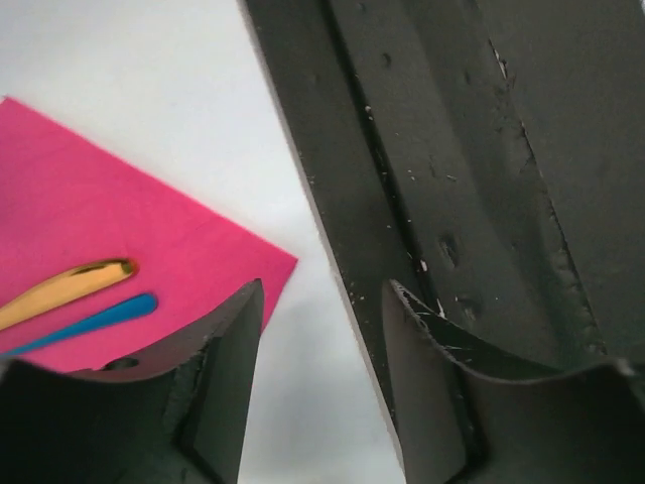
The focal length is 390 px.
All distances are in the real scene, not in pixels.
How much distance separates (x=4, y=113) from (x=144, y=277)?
128mm

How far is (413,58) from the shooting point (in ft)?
0.59

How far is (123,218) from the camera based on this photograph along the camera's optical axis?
21.2 centimetres

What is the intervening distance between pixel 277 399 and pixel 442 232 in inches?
4.62

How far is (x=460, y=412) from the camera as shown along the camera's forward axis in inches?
2.44

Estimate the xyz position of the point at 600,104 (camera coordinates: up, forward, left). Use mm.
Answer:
(60, 165, -116)

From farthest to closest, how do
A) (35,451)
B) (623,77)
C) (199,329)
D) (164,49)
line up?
(164,49)
(623,77)
(199,329)
(35,451)

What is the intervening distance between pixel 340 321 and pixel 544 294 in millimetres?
93

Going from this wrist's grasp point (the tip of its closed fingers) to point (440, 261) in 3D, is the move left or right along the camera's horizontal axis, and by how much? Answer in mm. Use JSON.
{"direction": "right", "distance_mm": 55}

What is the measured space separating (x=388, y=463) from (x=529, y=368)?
146 mm

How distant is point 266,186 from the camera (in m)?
0.20

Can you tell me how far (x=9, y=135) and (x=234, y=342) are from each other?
0.22 metres

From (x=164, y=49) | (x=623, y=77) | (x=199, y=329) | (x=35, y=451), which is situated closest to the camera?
(x=35, y=451)

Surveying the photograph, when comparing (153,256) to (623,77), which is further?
(153,256)

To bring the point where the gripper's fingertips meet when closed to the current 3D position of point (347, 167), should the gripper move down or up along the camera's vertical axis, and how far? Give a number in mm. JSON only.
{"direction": "up", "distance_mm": 55}

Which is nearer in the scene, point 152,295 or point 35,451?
point 35,451

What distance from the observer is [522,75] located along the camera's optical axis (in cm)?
17.1

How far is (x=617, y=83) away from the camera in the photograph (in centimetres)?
16.4

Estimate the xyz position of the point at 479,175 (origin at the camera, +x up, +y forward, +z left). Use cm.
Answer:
(3.1, 17.6, -6.9)

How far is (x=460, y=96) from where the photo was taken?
0.580ft

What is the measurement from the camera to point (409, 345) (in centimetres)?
9.8

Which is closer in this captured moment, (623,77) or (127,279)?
(623,77)

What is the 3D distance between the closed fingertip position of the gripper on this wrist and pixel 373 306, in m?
0.05

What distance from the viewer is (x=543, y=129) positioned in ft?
0.56

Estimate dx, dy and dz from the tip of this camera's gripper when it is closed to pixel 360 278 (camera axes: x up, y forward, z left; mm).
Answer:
(1, 43, -19)

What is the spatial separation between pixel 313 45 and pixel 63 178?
0.15 m

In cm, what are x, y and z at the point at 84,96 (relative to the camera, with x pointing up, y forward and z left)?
(8.3, 21.6, 13.4)
